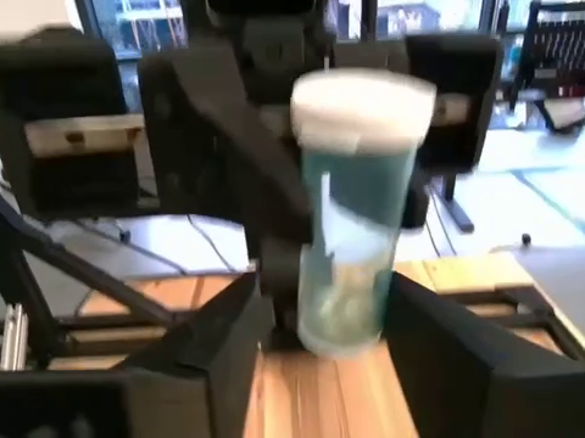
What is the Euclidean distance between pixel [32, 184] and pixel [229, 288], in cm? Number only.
8.8
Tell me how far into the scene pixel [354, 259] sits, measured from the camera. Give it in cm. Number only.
8.7
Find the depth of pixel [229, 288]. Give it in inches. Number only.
3.6
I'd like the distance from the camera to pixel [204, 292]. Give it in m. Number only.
0.681
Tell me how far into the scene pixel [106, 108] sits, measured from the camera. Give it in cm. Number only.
12.8
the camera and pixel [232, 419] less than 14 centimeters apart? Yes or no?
yes
